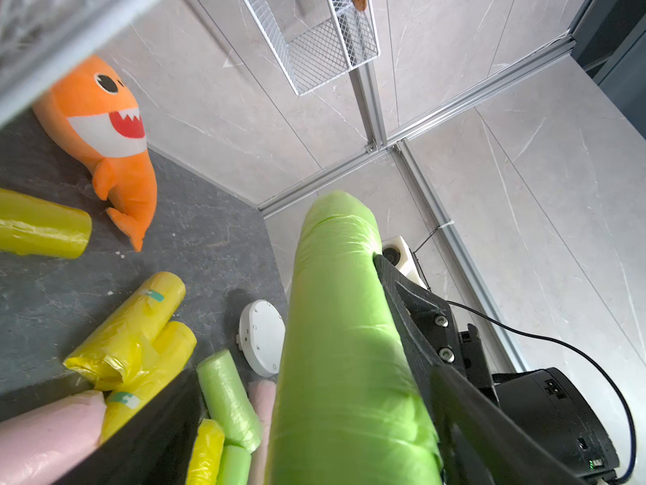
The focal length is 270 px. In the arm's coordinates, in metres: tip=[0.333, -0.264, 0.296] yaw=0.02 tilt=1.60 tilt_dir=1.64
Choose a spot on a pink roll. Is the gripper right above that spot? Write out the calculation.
Pink roll: pixel (30, 448)
Where the gripper would land: left of the picture
Gap right in the picture: about 0.006 m
Gap up in the picture: about 0.052 m
Picture right, in the arm's axes = (cos(yaw), sin(yaw)) = (cos(0.02), sin(0.02)) = (1.000, 0.020)
Picture up, in the arm's axes = (-sin(yaw), cos(yaw)) = (-0.020, 1.000)
Move = gap right * picture right + gap up * picture up = 0.006 * (1.000, 0.020) + 0.052 * (-0.020, 1.000) = (0.005, 0.052) m
Target = tip + move = (0.333, -0.264) + (0.005, 0.052) = (0.338, -0.212) m
Length of the move = sqrt(0.005^2 + 0.052^2) = 0.052 m
Lined up (within 0.02 m)? 0.052 >= 0.02, so no
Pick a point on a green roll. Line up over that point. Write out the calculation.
Green roll: pixel (229, 406)
Where the gripper would land: left of the picture
Gap right in the picture: about 0.179 m
Gap up in the picture: about 0.189 m
Picture right, in the arm's axes = (cos(yaw), sin(yaw)) = (cos(0.02), sin(0.02)) = (1.000, 0.020)
Picture up, in the arm's axes = (-sin(yaw), cos(yaw)) = (-0.020, 1.000)
Move = gap right * picture right + gap up * picture up = 0.179 * (1.000, 0.020) + 0.189 * (-0.020, 1.000) = (0.175, 0.193) m
Target = tip + move = (0.333, -0.264) + (0.175, 0.193) = (0.508, -0.071) m
Length of the move = sqrt(0.175^2 + 0.193^2) = 0.261 m
Lined up before the move (within 0.02 m)? 0.261 >= 0.02, so no
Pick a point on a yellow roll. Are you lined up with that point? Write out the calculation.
Yellow roll: pixel (116, 352)
Where the gripper would land: left of the picture
Gap right in the picture: about 0.008 m
Gap up in the picture: about 0.129 m
Picture right, in the arm's axes = (cos(yaw), sin(yaw)) = (cos(0.02), sin(0.02)) = (1.000, 0.020)
Picture up, in the arm's axes = (-sin(yaw), cos(yaw)) = (-0.020, 1.000)
Move = gap right * picture right + gap up * picture up = 0.008 * (1.000, 0.020) + 0.129 * (-0.020, 1.000) = (0.005, 0.129) m
Target = tip + move = (0.333, -0.264) + (0.005, 0.129) = (0.338, -0.135) m
Length of the move = sqrt(0.005^2 + 0.129^2) = 0.129 m
Lined up (within 0.02 m)? 0.129 >= 0.02, so no
